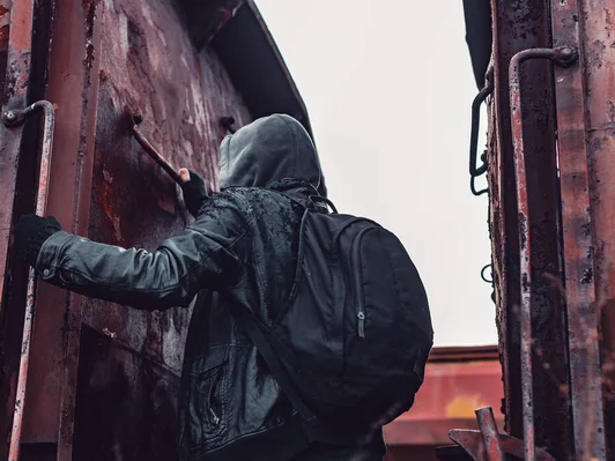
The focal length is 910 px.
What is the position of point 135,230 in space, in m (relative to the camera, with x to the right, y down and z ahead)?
(-0.66, 0.00, 3.50)

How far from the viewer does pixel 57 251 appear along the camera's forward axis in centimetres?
251

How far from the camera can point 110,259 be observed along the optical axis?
2513 mm

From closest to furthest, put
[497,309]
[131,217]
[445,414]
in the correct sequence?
1. [131,217]
2. [497,309]
3. [445,414]

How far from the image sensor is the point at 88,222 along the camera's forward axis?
3000 millimetres

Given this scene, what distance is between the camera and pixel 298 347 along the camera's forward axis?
2.61 m

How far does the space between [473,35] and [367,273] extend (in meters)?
2.57

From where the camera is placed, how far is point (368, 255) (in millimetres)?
2726

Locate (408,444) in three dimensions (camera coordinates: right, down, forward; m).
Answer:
(0.80, 1.68, 7.18)

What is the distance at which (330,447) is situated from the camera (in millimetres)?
2618

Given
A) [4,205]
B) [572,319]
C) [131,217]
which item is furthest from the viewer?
[131,217]

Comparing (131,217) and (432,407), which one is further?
(432,407)

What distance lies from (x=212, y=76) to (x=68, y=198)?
2269 mm

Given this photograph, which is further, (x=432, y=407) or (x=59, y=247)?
(x=432, y=407)

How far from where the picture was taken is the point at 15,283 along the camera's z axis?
280 cm

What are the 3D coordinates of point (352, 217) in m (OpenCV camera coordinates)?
(0.14, -0.04, 2.87)

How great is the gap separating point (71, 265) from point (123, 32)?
58.4 inches

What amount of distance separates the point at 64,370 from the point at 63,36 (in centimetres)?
117

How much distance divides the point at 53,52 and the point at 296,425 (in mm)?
1527

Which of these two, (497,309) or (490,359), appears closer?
(497,309)

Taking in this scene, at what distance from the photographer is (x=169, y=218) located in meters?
3.87

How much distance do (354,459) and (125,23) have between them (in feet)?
6.77

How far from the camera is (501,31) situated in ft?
9.35
